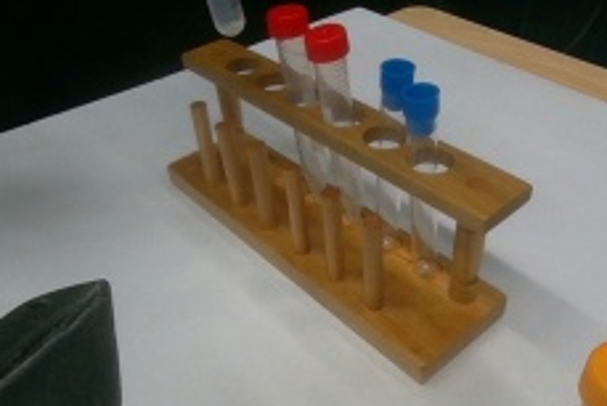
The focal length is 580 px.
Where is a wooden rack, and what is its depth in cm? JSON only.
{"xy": [420, 314], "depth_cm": 29.7}
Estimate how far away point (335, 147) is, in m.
0.29
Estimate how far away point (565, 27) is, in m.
1.48
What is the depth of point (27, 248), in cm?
36.9
